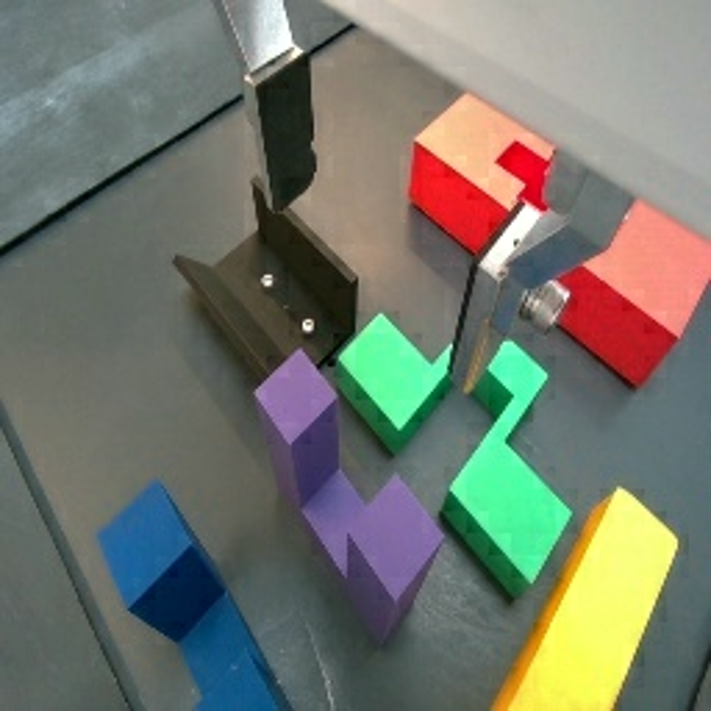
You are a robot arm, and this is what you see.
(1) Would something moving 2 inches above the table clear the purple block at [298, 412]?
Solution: no
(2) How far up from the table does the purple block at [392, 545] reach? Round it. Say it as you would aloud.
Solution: four inches
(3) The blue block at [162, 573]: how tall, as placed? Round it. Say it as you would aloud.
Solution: four inches
